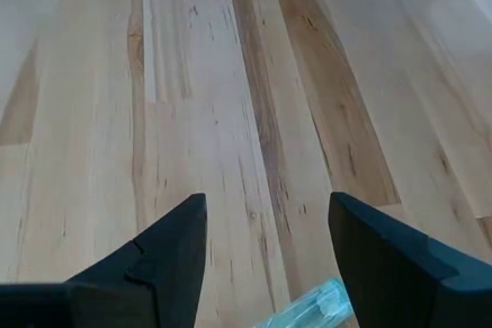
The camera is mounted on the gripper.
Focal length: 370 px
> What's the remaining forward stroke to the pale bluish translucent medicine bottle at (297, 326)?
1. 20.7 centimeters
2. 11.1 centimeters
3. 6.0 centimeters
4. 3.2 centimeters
3.
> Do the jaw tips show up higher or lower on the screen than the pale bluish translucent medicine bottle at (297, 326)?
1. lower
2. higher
2.
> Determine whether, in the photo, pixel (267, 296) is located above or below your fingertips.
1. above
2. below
2.
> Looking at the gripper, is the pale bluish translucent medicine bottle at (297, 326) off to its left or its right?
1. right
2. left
1.
